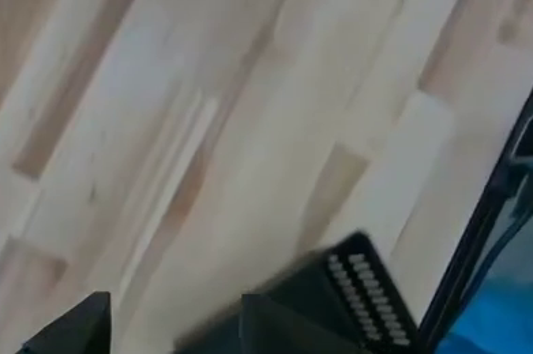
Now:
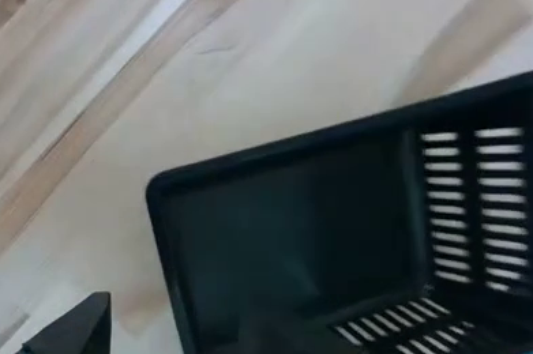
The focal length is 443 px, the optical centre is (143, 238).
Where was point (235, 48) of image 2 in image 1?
[192, 246]
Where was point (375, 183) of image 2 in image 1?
[305, 292]
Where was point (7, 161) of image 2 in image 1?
hidden
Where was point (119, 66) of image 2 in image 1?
[128, 279]
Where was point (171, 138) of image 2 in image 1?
[170, 308]
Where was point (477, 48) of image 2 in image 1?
[341, 192]
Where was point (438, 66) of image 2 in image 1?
[320, 210]
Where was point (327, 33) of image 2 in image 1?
[244, 217]
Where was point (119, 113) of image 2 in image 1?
[136, 305]
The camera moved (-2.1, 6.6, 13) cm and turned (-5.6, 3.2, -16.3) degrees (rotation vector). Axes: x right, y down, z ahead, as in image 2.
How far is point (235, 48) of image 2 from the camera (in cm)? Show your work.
Same point in image 1: (192, 246)
Lens distortion: small
With the camera's turn undone = (192, 246) rotated by (5.6, -3.2, 16.3) degrees = (169, 213)
Disparity in y = 213 - 48 = 165 px
Pixels from centre = 213 - 238 = -25 px
Depth = (focal length * move down - pixels from centre * move ahead) / disparity = (443 * 6.6 - (-25) * 13) / 165 = (2923.8 - (-325)) / 165 = 3248.8 / 165 = 19.7 cm
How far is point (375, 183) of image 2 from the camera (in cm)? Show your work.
Same point in image 1: (305, 292)
Lens distortion: small
With the camera's turn undone = (305, 292) rotated by (5.6, -3.2, 16.3) degrees = (261, 287)
Disparity in x = 261 - 375 = -114 px
Pixels from centre = 261 - 143 = 118 px
Depth = (focal length * move right - pixels from centre * move ahead) / disparity = (443 * (-2.1) - 118 * 13) / (-114) = (-930.3 - 1534) / (-114) = -2464.3 / (-114) = 21.6 cm
